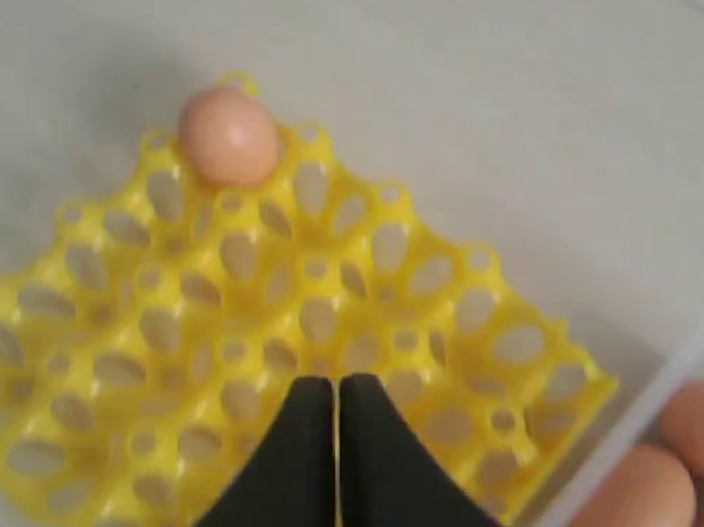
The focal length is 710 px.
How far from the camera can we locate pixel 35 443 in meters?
0.297

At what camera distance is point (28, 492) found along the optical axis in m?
0.282

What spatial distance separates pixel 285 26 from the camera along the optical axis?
395mm

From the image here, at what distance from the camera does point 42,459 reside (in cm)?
29.6

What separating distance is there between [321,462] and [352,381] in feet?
0.080

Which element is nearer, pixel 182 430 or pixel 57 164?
pixel 182 430

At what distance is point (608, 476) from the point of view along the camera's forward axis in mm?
281

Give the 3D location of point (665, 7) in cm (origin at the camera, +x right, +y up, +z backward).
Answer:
(17.6, 14.4, -40.6)

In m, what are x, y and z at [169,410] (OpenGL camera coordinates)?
(-0.075, -0.060, -0.295)

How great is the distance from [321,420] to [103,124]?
1.024 ft

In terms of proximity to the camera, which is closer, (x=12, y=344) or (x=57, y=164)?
(x=12, y=344)

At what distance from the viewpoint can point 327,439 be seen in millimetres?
97

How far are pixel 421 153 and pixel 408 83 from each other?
0.043 meters

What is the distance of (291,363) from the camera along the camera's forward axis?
0.305 m

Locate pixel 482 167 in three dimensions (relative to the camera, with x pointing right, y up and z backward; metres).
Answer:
(0.067, 0.049, -0.369)

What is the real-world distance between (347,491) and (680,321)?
0.288 m

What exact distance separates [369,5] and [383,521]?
1.208 feet

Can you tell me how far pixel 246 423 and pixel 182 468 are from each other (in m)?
0.030

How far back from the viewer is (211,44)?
389mm

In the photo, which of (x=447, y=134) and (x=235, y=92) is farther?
(x=447, y=134)

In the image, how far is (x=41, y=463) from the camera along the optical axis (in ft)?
0.971
